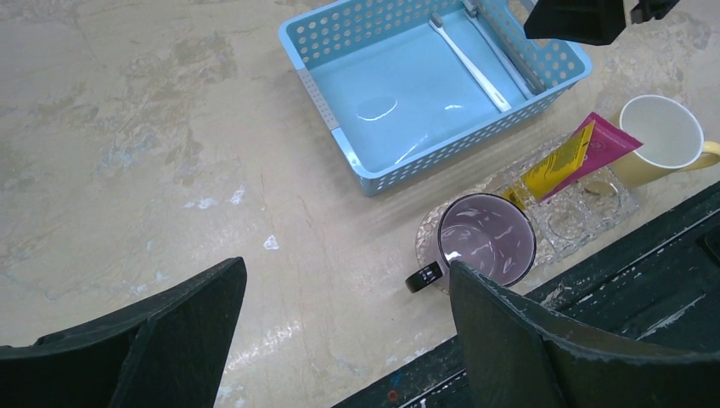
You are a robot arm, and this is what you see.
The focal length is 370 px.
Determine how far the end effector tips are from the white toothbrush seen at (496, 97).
403 mm
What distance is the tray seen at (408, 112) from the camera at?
466 mm
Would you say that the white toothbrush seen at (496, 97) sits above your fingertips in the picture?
yes
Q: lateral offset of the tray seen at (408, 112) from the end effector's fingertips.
63 mm to the right
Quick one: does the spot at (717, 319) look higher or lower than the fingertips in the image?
lower
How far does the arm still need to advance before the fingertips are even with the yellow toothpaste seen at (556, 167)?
155 mm
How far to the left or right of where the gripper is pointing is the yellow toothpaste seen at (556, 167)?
174 mm to the right
